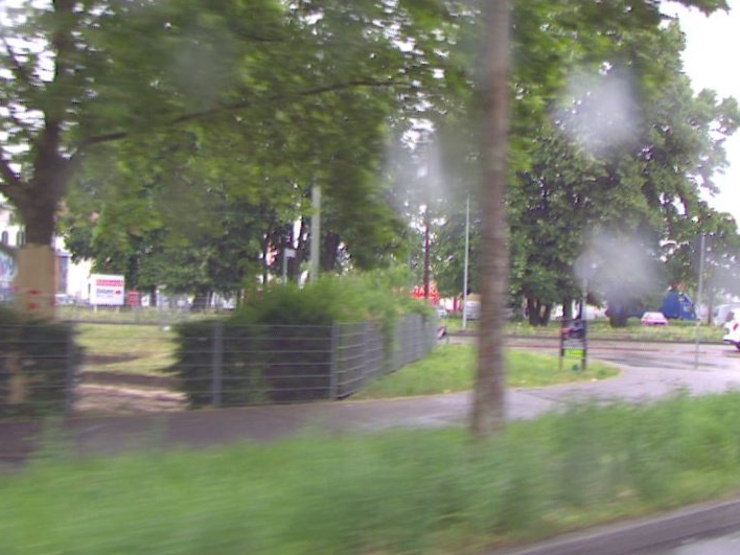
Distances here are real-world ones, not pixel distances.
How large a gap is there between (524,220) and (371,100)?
5153 cm

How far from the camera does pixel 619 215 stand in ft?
212

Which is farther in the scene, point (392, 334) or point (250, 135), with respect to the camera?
point (392, 334)

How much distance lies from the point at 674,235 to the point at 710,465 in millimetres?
68280

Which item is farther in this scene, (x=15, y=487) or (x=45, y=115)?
(x=45, y=115)

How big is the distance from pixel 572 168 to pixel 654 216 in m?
5.88

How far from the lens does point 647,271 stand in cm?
6745

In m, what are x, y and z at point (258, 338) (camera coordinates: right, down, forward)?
(-1.82, 0.95, 16.68)

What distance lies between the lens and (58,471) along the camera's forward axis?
779 centimetres

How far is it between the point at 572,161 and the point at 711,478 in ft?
189

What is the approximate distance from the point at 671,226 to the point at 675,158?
7.38 metres

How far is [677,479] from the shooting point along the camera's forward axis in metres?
8.60

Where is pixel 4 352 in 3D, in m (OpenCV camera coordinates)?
(-4.89, 0.96, 13.45)

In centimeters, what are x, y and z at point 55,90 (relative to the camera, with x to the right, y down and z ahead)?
(-384, -219, 1243)

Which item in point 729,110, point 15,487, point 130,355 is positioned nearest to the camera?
point 15,487

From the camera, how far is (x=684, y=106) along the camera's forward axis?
6895cm

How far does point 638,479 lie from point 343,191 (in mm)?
8659

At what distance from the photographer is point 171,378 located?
1646 centimetres

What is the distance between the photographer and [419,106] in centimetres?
1563

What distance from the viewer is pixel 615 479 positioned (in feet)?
27.5

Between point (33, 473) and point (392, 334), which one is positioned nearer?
point (33, 473)

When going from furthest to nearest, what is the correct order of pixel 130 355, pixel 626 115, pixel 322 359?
pixel 626 115 → pixel 130 355 → pixel 322 359

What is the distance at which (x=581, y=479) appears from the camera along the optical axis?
7.68m
